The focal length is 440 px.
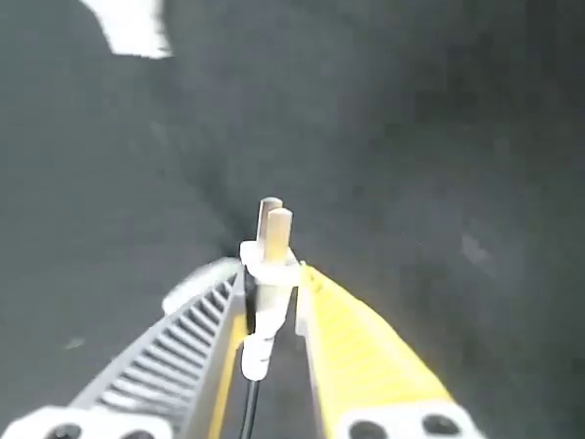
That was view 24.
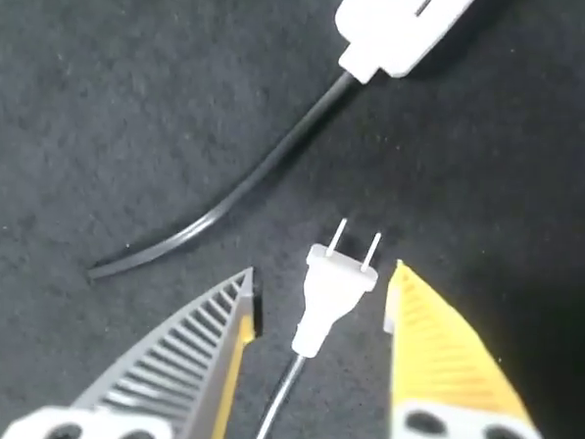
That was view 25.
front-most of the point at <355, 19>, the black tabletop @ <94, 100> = The point at <355, 19>
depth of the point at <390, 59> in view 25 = 0.136 m
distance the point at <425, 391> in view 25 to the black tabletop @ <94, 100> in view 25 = 0.150 m
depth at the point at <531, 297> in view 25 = 0.153 m
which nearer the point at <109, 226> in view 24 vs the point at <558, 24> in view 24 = The point at <558, 24> in view 24
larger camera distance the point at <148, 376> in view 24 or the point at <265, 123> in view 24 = The point at <265, 123> in view 24
